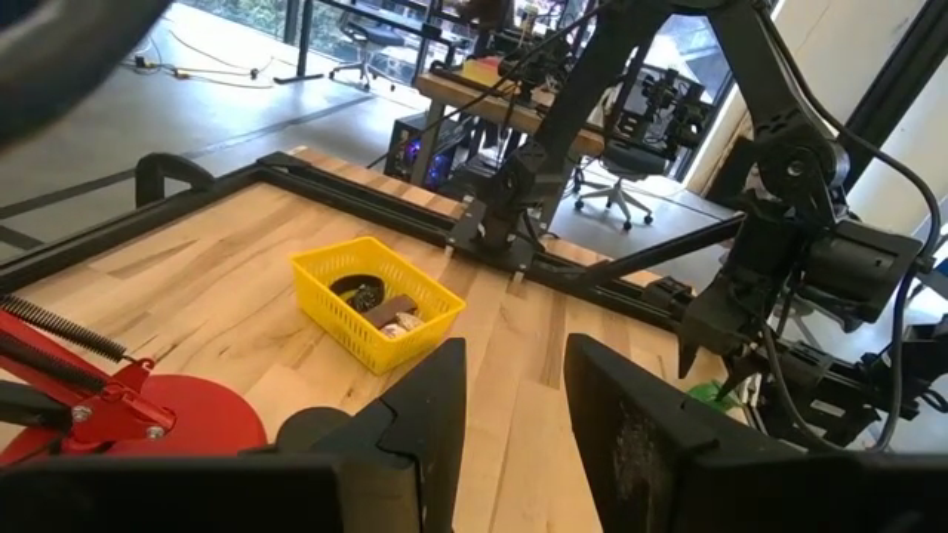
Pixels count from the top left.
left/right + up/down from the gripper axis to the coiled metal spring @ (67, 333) Aligning the claw with the coiled metal spring @ (67, 333) in the gripper frame takes 23cm to the left and 6cm down.
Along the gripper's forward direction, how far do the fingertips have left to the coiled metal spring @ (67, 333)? 13cm forward.
